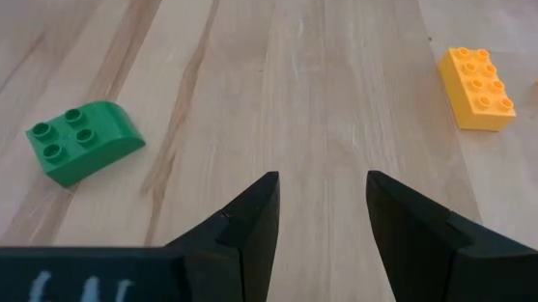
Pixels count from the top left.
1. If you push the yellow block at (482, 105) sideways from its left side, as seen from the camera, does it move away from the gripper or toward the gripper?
Away from the gripper.
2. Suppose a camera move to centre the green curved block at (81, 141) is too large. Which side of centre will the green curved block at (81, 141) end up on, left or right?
Right.
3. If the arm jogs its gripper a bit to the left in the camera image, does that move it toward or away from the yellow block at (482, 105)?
Away from.
